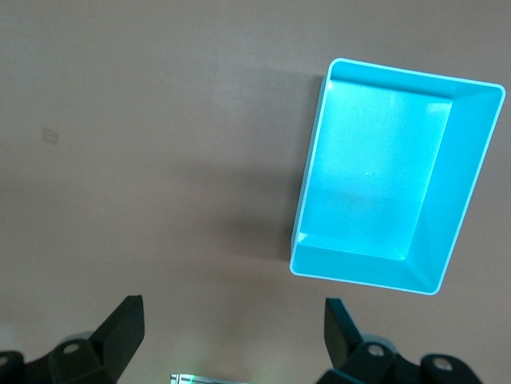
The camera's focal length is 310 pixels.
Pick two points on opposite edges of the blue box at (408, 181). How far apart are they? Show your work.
True size ≈ 24.5 cm
Endpoints: (307, 162), (471, 193)
Size in the image = √((471 − 307)² + (193 − 162)²) = 167 px
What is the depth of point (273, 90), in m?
0.512
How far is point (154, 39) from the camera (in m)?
0.497
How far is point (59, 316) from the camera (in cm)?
62.6
